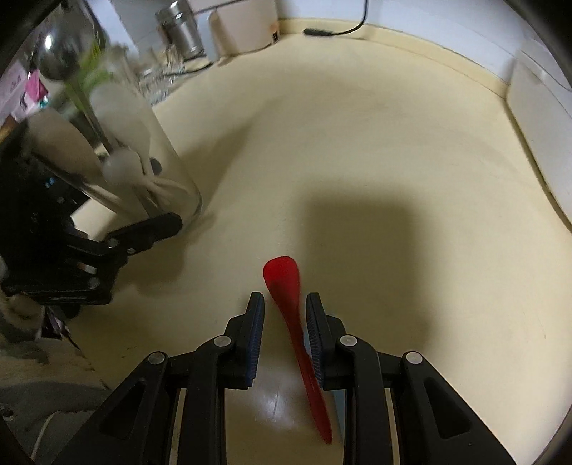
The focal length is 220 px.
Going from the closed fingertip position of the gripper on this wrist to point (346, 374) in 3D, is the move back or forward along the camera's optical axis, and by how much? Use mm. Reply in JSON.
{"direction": "back", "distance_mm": 63}

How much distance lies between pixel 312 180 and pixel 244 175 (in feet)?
0.20

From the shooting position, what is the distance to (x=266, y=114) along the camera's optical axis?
0.735 feet

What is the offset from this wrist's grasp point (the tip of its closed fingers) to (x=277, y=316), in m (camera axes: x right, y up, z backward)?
(-0.005, -0.013, -0.018)

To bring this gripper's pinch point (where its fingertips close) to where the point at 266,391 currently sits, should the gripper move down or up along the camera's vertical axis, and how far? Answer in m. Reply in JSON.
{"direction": "down", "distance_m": 0.066}

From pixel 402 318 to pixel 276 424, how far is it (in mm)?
117

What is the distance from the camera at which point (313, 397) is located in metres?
0.12

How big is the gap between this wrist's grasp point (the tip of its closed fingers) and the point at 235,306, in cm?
4.3

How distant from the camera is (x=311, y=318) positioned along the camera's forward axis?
0.10m

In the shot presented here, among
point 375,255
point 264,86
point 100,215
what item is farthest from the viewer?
point 264,86

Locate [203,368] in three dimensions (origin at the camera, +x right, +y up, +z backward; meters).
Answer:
(-0.026, -0.041, -0.062)

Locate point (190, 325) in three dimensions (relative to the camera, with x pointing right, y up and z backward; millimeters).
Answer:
(-71, -63, -153)

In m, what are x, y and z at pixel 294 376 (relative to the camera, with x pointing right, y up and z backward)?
(0.008, -0.089, -0.130)

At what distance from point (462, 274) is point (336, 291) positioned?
0.11 metres

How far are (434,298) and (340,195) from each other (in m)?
0.11

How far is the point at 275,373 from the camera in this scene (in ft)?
0.43

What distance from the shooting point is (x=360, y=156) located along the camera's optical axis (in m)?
0.18

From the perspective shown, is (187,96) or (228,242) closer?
(228,242)

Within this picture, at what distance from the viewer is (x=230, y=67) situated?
30.0 centimetres

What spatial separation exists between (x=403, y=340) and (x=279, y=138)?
0.687ft

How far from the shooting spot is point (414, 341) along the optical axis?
0.12 metres

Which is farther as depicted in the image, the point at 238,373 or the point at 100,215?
the point at 100,215

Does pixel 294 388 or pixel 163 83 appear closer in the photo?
pixel 294 388

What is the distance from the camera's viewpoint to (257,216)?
0.18m

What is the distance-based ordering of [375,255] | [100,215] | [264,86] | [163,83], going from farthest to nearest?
[163,83]
[264,86]
[100,215]
[375,255]

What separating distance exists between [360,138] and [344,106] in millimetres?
60

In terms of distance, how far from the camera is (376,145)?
0.19 meters
